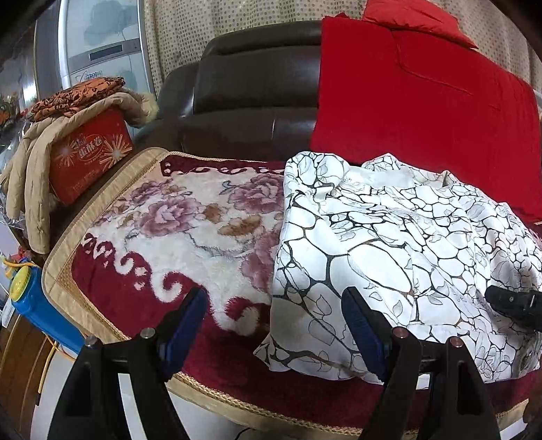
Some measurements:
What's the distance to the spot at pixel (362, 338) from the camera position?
approximately 0.076 meters
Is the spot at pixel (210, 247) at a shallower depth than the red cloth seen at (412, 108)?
yes
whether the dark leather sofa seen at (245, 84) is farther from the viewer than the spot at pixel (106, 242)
yes
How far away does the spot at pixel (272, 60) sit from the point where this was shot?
approximately 0.585 meters
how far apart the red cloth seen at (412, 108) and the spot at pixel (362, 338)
approximately 0.653 meters
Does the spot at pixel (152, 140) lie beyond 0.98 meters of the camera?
no
